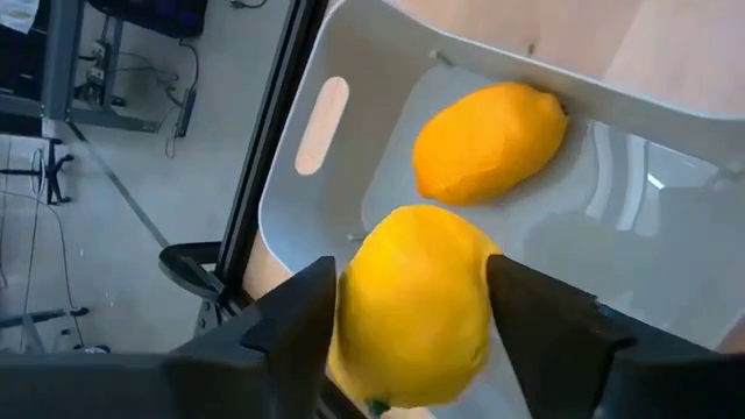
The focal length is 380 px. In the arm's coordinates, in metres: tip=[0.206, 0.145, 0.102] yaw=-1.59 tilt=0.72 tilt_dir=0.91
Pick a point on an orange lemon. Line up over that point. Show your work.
Orange lemon: at (489, 139)
Spot straight below the gripper: (410, 278)
Offset right in the image ~ 0.001 m
Offset up in the image ~ 0.056 m
Image right, in the arm's axes = (cos(yaw), sin(yaw)) = (cos(-1.59), sin(-1.59)) = (-0.019, -1.000)
Image up, in the arm's axes = (-sin(yaw), cos(yaw)) = (1.000, -0.019)
Move = offset right * image right + offset up * image up = 0.001 * (-0.019, -1.000) + 0.056 * (1.000, -0.019) = (0.056, -0.002) m
Target = tip + move = (0.206, 0.145) + (0.056, -0.002) = (0.262, 0.143) m
Length of the move = sqrt(0.056**2 + (-0.002)**2) = 0.056 m
Lined up before moving (within 0.02 m)? 0.056 >= 0.02, so no
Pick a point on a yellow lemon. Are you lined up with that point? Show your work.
Yellow lemon: at (414, 305)
Spot straight below the gripper: (410, 278)
Offset right in the image ~ 0.010 m
Offset up in the image ~ -0.004 m
Image right, in the arm's axes = (cos(yaw), sin(yaw)) = (cos(-1.59), sin(-1.59)) = (-0.019, -1.000)
Image up, in the arm's axes = (-sin(yaw), cos(yaw)) = (1.000, -0.019)
Move = offset right * image right + offset up * image up = 0.010 * (-0.019, -1.000) + (-0.004) * (1.000, -0.019) = (-0.004, -0.010) m
Target = tip + move = (0.206, 0.145) + (-0.004, -0.010) = (0.202, 0.135) m
Length of the move = sqrt((-0.004)**2 + (-0.010)**2) = 0.011 m
Lined up (within 0.02 m)? 0.011 < 0.02, so yes
